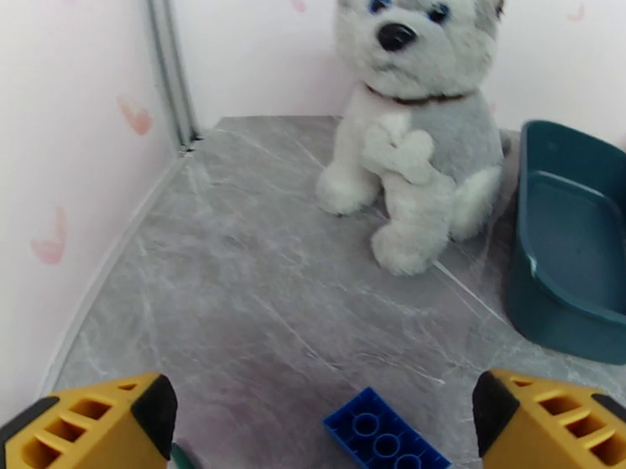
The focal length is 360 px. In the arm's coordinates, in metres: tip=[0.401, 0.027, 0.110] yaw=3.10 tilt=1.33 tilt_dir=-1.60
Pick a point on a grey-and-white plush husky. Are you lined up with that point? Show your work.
Grey-and-white plush husky: pixel (411, 111)
Where the gripper would land if lowered vertically: (336, 456)
Gap right in the image ≈ 0.051 m
Gap up in the image ≈ 0.163 m
Image right, in the arm's axes = (cos(yaw), sin(yaw)) = (cos(3.10), sin(3.10)) = (-0.999, 0.042)
Image up, in the arm's axes = (-sin(yaw), cos(yaw)) = (-0.042, -0.999)
Move = gap right × image right + gap up × image up = 0.051 × (-0.999, 0.042) + 0.163 × (-0.042, -0.999) = (-0.058, -0.161) m
Target = tip + move = (0.401, 0.027) + (-0.058, -0.161) = (0.343, -0.134) m
Length of the move = √((-0.058)² + (-0.161)²) = 0.171 m
Lined up (within 0.02 m)? 0.171 ≥ 0.02, so no
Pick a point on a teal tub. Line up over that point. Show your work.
Teal tub: pixel (587, 253)
Where the gripper would land if lowered vertically: (336, 456)
Gap right in the image ≈ 0.232 m
Gap up in the image ≈ 0.131 m
Image right, in the arm's axes = (cos(yaw), sin(yaw)) = (cos(3.10), sin(3.10)) = (-0.999, 0.042)
Image up, in the arm's axes = (-sin(yaw), cos(yaw)) = (-0.042, -0.999)
Move = gap right × image right + gap up × image up = 0.232 × (-0.999, 0.042) + 0.131 × (-0.042, -0.999) = (-0.237, -0.121) m
Target = tip + move = (0.401, 0.027) + (-0.237, -0.121) = (0.164, -0.094) m
Length of the move = √((-0.237)² + (-0.121)²) = 0.266 m
Lined up already (within 0.02 m)? 0.266 ≥ 0.02, so no
